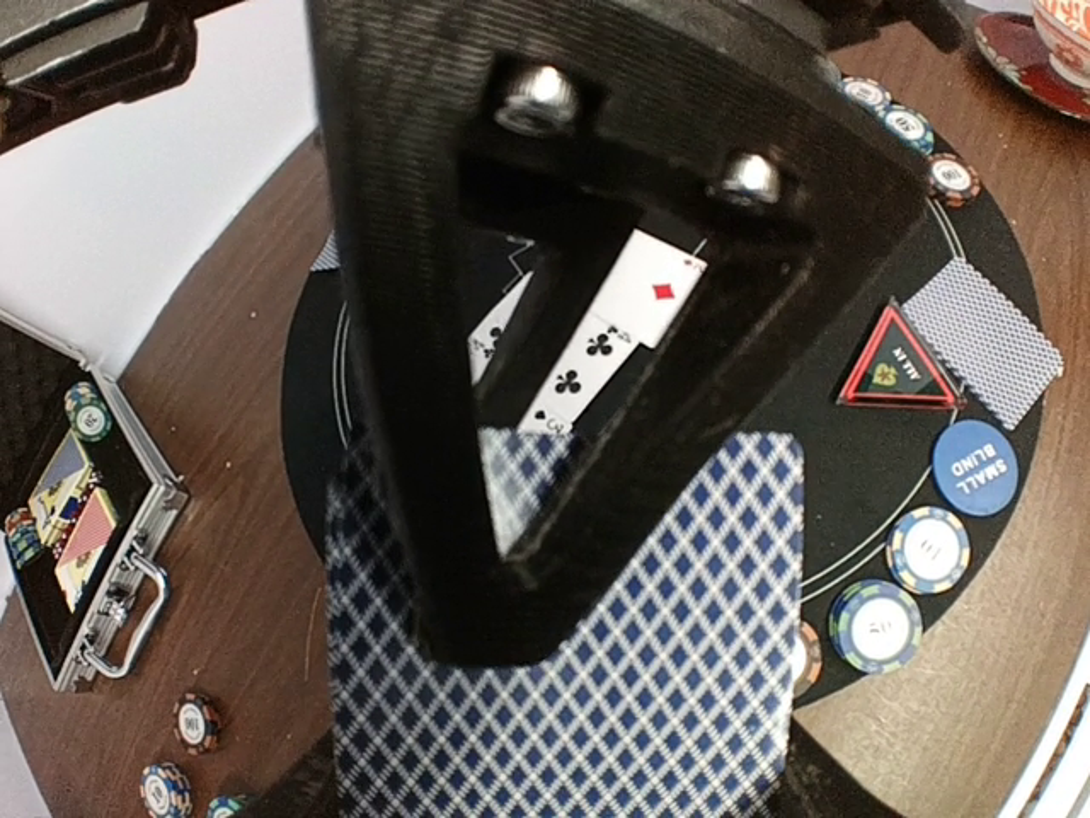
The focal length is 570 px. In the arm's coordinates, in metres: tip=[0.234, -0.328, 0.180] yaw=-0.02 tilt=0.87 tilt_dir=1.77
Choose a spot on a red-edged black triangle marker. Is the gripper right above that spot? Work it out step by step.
Red-edged black triangle marker: pixel (898, 374)
Spot straight below the gripper: (565, 723)
Offset right in the picture ≈ 0.133 m
Offset up in the picture ≈ 0.140 m
Picture right, in the arm's axes = (cos(yaw), sin(yaw)) = (cos(-0.02), sin(-0.02)) = (1.000, -0.020)
Picture up, in the arm's axes = (-sin(yaw), cos(yaw)) = (0.020, 1.000)
Move = offset right × picture right + offset up × picture up = 0.133 × (1.000, -0.020) + 0.140 × (0.020, 1.000) = (0.136, 0.137) m
New position = tip + move = (0.234, -0.328) + (0.136, 0.137) = (0.370, -0.191) m
Length of the move = √(0.136² + 0.137²) = 0.193 m
Lined up (within 0.02 m)? 0.193 ≥ 0.02, so no
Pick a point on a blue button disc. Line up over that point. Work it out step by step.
Blue button disc: pixel (975, 460)
Spot straight below the gripper: (565, 723)
Offset right in the picture ≈ 0.164 m
Offset up in the picture ≈ 0.089 m
Picture right, in the arm's axes = (cos(yaw), sin(yaw)) = (cos(-0.02), sin(-0.02)) = (1.000, -0.020)
Picture up, in the arm's axes = (-sin(yaw), cos(yaw)) = (0.020, 1.000)
Move = offset right × picture right + offset up × picture up = 0.164 × (1.000, -0.020) + 0.089 × (0.020, 1.000) = (0.166, 0.086) m
New position = tip + move = (0.234, -0.328) + (0.166, 0.086) = (0.400, -0.242) m
Length of the move = √(0.166² + 0.086²) = 0.187 m
Lined up to begin with (within 0.02 m)? 0.187 ≥ 0.02, so no
